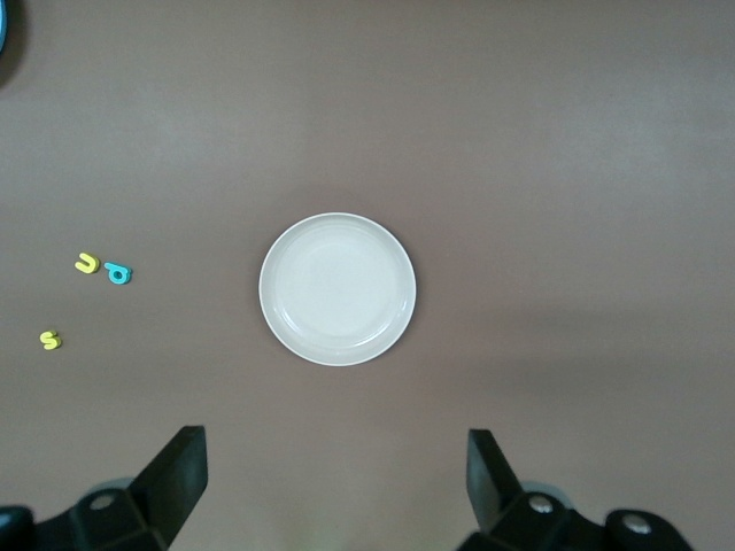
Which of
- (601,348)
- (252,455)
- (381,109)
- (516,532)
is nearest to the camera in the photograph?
(516,532)

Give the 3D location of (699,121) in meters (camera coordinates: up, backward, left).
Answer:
(0.193, -0.542, -0.406)

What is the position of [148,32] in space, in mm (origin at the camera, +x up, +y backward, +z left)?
(300, -540, 272)

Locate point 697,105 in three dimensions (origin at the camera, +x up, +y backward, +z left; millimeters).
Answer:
(211, -539, -401)

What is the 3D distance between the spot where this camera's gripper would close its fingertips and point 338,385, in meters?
0.453

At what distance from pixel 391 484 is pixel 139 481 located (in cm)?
57.4

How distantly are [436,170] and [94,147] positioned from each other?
17.23 inches

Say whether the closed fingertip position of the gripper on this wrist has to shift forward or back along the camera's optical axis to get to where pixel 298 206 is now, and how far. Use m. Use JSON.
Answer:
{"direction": "forward", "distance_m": 0.406}

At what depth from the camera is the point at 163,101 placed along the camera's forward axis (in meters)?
0.552

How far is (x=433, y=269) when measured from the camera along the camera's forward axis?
1.898 ft

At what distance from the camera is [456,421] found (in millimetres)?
611

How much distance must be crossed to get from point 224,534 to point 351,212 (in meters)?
0.506

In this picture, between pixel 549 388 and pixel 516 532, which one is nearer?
pixel 516 532

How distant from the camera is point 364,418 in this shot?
614 mm

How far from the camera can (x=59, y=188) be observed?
57.3 centimetres

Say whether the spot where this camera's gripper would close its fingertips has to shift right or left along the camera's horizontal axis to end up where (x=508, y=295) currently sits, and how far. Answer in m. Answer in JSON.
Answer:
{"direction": "right", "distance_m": 0.191}

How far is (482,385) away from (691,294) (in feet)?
0.972

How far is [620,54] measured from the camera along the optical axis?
532 millimetres

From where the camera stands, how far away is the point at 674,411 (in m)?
0.600

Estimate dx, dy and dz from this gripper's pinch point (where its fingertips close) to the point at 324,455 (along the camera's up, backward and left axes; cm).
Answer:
(-19.1, -46.0, 5.4)

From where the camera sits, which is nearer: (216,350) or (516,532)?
(516,532)

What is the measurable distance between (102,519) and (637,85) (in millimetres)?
652

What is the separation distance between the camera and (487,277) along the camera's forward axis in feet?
1.898

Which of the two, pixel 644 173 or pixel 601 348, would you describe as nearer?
pixel 644 173

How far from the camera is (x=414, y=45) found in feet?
1.757

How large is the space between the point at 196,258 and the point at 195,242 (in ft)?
0.070

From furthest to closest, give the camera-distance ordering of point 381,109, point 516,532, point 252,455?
1. point 252,455
2. point 381,109
3. point 516,532
